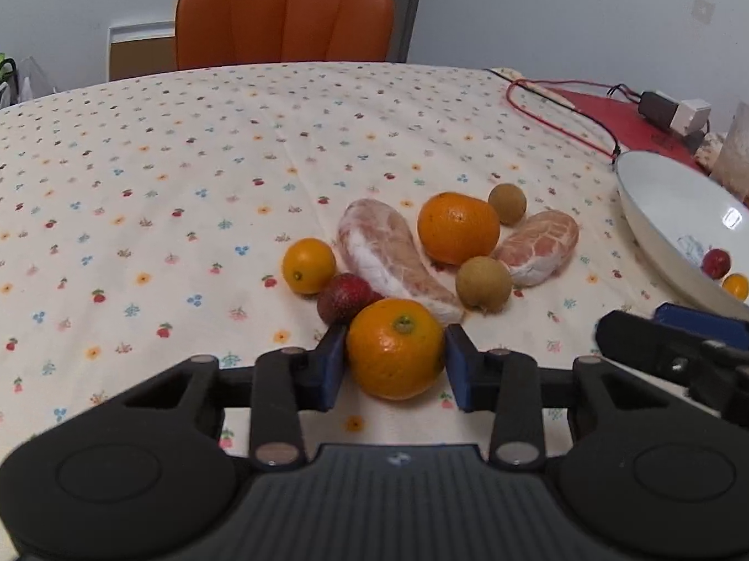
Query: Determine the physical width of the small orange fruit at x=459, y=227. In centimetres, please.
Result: Around 4.4 cm
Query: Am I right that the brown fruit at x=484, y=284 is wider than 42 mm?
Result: No
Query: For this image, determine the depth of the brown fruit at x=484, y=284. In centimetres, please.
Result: Around 19.3 cm
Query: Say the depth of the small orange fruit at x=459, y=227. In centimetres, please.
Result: Around 20.6 cm
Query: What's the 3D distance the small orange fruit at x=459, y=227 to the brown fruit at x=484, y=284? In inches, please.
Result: Around 1.3 in
